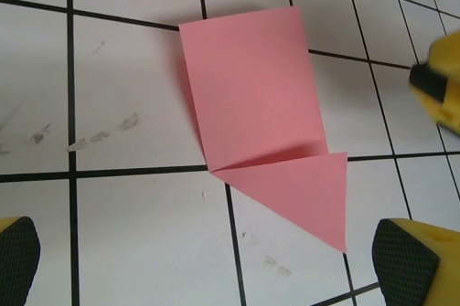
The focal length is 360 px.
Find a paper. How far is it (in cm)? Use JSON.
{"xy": [248, 59], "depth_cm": 24.7}
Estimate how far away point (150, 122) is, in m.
0.227
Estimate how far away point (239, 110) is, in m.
0.245
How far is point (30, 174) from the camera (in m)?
0.184
